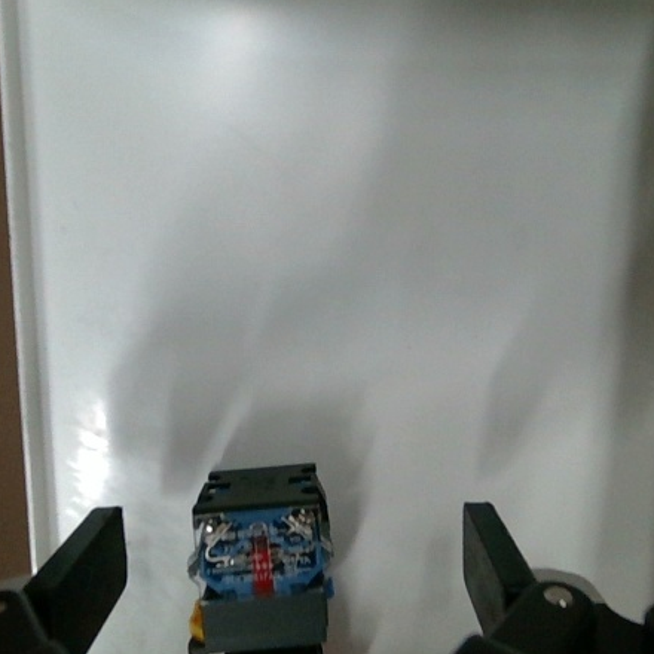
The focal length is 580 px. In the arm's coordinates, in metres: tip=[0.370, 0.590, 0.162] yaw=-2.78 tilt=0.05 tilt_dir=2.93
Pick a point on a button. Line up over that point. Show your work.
Button: pixel (262, 553)
Going straight down, the gripper lands at: (294, 514)
Error right in the image ≈ -0.007 m
Error up in the image ≈ -0.002 m
Image right, in the arm's axes = (cos(yaw), sin(yaw)) = (cos(-2.78), sin(-2.78)) = (-0.935, -0.354)
Image up, in the arm's axes = (-sin(yaw), cos(yaw)) = (0.354, -0.935)
Move = error right · image right + error up · image up = -0.007 · (-0.935, -0.354) + (-0.002) · (0.354, -0.935) = (0.006, 0.004) m
Goal = tip + move = (0.370, 0.590) + (0.006, 0.004) = (0.376, 0.594) m
Length of the move = √(0.006² + 0.004²) = 0.007 m
Lined up to begin with (within 0.02 m)? 0.007 < 0.02, so yes
